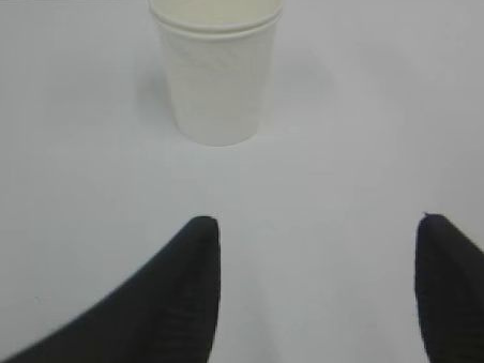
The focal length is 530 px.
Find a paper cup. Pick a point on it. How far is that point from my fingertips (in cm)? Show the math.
Where the fingertips would meet: pixel (318, 255), depth ~ 12.0 cm
Paper cup: pixel (217, 54), depth ~ 26.6 cm
Forward = object depth - fingertip depth = 26.6 - 12.0 = 14.6 cm
Right of the fingertips ~ -4.8 cm
Down from the fingertips ~ -6.3 cm
Straight-line distance = sqrt(forward**2 + right**2 + down**2) = sqrt(14.6**2 + (-4.8)**2 + (-6.3)**2) = 16.6 cm
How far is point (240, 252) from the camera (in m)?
0.26
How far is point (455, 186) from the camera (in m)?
0.31
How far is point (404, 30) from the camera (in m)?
0.45
